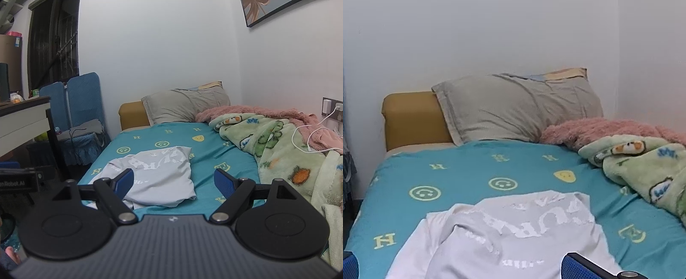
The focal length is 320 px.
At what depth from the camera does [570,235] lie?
482mm

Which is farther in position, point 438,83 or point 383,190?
point 438,83

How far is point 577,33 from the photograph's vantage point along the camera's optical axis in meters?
1.45

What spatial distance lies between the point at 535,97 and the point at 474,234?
87.9 cm

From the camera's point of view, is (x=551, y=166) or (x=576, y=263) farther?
(x=551, y=166)

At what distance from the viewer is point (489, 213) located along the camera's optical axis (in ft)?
1.79

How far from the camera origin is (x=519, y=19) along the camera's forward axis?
4.462ft

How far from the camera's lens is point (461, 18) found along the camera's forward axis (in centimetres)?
129.5

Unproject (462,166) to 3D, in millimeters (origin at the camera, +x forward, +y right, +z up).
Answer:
(914, -154, -79)

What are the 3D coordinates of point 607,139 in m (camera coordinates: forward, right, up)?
(0.922, 0.282, 0.004)

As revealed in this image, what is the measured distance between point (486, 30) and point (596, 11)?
0.57 metres

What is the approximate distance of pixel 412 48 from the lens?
4.163 ft

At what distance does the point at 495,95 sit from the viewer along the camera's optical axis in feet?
3.93

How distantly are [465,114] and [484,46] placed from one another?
1.232 ft

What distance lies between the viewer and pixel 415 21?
1.25 meters

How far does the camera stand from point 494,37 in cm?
134.7

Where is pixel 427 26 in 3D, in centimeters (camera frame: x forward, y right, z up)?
(126.5, -35.6, 49.4)

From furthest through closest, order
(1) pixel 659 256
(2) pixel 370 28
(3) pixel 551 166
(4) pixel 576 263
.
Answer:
(2) pixel 370 28 > (3) pixel 551 166 > (1) pixel 659 256 > (4) pixel 576 263

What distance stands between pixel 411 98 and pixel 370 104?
0.22m

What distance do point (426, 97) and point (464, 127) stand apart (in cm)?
23.5

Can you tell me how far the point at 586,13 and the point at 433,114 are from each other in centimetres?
88.7

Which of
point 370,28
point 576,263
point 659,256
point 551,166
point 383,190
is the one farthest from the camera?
point 370,28
